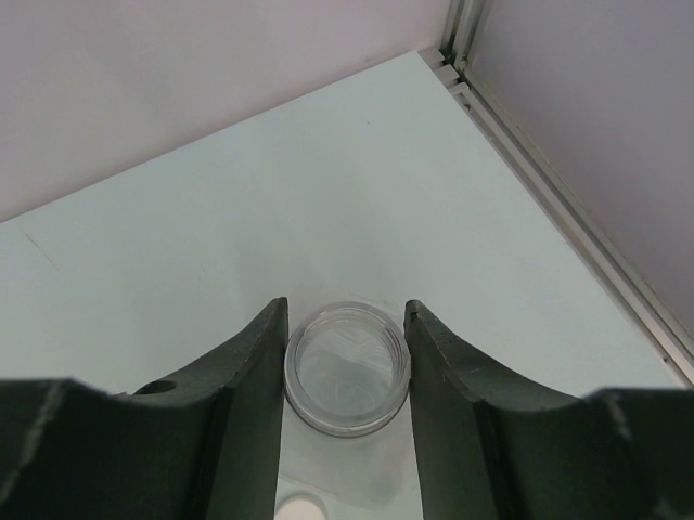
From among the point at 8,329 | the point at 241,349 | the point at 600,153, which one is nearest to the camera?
the point at 241,349

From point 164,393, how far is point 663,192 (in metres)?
0.417

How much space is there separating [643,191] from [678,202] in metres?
0.030

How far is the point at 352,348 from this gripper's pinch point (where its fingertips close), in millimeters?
15

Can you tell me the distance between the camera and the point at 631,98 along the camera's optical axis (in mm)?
343

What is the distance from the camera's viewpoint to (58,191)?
392 millimetres

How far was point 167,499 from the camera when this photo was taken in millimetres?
57

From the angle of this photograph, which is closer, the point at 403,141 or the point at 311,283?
the point at 311,283

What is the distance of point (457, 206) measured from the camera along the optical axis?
0.393 m

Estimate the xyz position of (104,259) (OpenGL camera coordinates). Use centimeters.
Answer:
(-21.9, 0.3, -37.3)

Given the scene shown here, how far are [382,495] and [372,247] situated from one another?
0.196 meters

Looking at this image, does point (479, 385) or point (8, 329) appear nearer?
point (479, 385)

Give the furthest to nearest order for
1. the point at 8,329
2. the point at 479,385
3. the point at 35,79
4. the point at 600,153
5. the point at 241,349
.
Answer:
the point at 600,153
the point at 8,329
the point at 35,79
the point at 241,349
the point at 479,385

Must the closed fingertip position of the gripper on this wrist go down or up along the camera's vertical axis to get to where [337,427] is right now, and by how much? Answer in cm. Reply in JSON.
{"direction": "down", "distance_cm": 3.6}

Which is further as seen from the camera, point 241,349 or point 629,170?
point 629,170

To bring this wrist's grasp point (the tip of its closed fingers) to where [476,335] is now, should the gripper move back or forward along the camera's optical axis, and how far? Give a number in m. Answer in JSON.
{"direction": "forward", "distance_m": 0.199}

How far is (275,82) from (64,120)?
18.6cm

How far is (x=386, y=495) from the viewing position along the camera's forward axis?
12.03 inches

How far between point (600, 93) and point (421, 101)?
0.163 metres

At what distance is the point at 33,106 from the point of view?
31.7cm

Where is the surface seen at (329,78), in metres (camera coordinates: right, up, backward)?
(-0.024, 0.196, -0.448)

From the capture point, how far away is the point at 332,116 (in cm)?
43.0

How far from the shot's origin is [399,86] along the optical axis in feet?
1.460

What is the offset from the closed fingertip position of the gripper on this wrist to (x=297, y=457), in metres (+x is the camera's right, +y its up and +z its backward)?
(-0.039, -0.128, -0.164)

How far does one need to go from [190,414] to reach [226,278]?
32.2 cm

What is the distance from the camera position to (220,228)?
38.4 centimetres

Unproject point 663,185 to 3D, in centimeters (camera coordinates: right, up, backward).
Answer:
(26.1, 6.5, -35.2)
